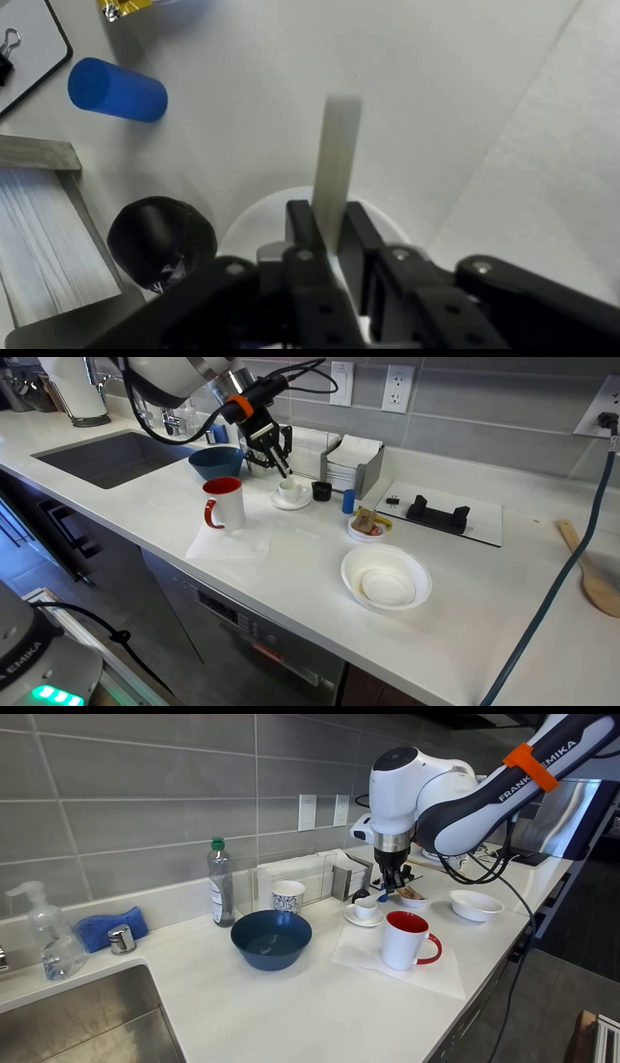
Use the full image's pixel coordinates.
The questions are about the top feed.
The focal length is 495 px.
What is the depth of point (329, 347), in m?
0.087
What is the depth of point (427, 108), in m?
0.265
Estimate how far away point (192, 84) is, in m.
0.324
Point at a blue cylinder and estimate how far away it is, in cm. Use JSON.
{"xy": [118, 90], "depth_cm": 28.2}
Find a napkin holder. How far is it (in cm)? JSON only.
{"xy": [5, 151], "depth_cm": 30.0}
